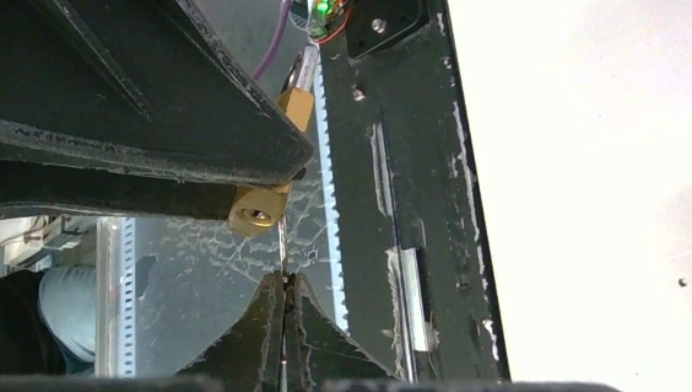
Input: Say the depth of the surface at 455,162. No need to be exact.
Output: I'd estimate 36 cm.
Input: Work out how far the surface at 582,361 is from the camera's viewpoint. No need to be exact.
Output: Depth: 29 cm.
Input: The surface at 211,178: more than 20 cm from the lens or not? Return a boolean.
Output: False
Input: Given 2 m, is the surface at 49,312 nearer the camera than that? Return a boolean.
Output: True
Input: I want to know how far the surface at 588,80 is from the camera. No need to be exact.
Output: 32 cm.
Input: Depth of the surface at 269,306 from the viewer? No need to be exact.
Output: It's about 11 cm away.
